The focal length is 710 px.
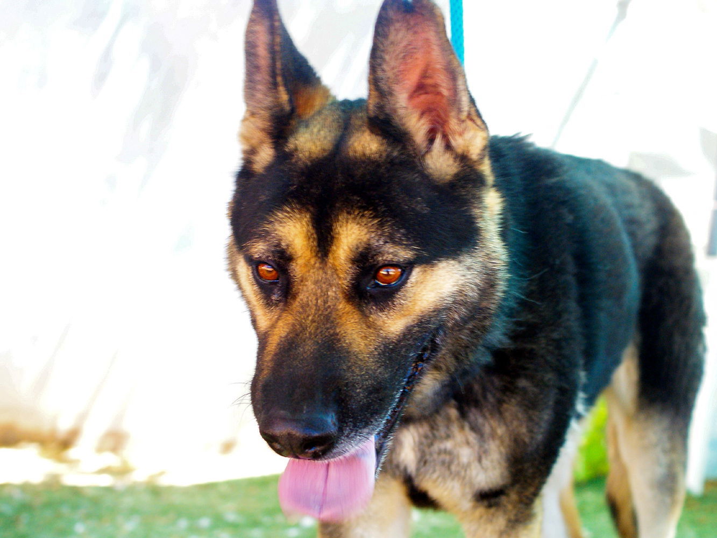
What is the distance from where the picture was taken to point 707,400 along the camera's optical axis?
4.84m

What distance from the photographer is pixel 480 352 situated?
2.25 metres

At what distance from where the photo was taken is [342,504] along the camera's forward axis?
193 cm

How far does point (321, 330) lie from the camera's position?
185 cm

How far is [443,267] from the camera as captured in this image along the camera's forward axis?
79.3 inches

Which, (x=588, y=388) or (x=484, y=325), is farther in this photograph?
(x=588, y=388)

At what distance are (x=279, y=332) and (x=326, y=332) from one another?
142 mm

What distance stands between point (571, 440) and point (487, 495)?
3.41 feet

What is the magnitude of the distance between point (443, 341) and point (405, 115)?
0.68 m

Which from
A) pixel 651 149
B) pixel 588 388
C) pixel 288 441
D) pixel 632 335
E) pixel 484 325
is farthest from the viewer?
pixel 651 149

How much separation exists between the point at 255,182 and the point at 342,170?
0.33m

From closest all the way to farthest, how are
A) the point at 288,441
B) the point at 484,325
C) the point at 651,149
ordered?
the point at 288,441 → the point at 484,325 → the point at 651,149

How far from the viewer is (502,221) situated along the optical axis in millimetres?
2252

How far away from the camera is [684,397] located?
3317 millimetres

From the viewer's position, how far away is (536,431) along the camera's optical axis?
90.2 inches

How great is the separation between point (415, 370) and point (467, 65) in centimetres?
301

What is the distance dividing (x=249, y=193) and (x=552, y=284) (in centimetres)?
107

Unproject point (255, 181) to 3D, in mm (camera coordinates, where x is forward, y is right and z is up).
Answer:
(2201, -321, 273)

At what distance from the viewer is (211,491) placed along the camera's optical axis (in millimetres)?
4832

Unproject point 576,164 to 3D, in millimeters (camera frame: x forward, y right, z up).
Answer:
(3040, 931, 444)

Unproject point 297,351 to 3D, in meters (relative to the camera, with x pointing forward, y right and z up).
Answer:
(1.82, -0.16, -0.21)

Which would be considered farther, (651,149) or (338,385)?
(651,149)

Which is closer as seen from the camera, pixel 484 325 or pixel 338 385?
pixel 338 385
